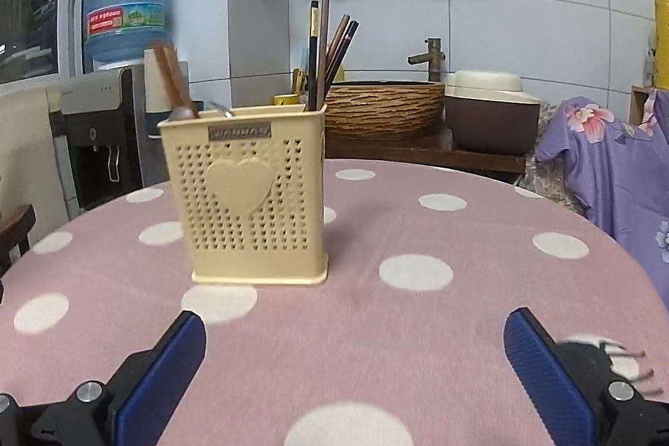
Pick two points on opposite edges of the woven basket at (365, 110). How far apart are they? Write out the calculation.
Real size ≈ 14.2 cm
Opposite edges: (385, 82), (385, 138)
Size in pixels = 138 - 82 = 56 px
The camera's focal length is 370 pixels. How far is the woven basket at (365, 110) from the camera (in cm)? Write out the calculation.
Depth = focal length × real size / size in pixels = 370 × 14.2 / 56 = 93.8 cm
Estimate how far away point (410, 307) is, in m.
0.301
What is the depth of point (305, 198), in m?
0.305
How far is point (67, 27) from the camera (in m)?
0.836
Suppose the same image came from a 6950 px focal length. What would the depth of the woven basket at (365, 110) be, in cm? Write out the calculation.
Depth = focal length × real size / size in pixels = 6950 × 14.2 / 56 = 1762.3 cm
